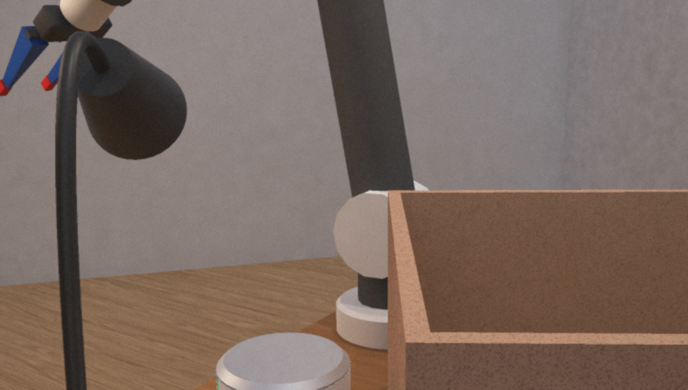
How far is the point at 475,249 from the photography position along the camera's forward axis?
52.1 cm

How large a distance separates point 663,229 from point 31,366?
8.415 ft

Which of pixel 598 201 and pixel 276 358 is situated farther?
pixel 598 201

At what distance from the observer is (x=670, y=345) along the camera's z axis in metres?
0.226

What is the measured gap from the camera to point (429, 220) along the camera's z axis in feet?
1.699

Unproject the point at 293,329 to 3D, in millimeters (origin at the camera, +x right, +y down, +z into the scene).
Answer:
(-222, 588, 2849)

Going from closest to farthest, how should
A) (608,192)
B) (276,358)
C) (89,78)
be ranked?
(276,358) < (89,78) < (608,192)

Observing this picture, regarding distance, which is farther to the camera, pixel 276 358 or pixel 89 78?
pixel 89 78

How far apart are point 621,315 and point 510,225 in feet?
0.386

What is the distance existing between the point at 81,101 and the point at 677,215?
449 mm

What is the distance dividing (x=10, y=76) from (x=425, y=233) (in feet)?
1.794

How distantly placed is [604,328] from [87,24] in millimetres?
605

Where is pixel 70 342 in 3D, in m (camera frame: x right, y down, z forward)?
(-0.147, 0.079, 0.350)

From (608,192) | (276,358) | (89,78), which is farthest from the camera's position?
(608,192)

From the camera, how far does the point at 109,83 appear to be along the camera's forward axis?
0.417m

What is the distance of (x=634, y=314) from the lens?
52.4 centimetres

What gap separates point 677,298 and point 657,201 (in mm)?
82

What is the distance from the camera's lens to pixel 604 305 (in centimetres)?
52.4

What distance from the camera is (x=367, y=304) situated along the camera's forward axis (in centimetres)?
64.8

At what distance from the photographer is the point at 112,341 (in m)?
2.742

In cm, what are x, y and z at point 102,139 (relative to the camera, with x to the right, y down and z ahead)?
(-17.7, -4.1, 47.8)

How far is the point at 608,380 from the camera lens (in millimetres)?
229
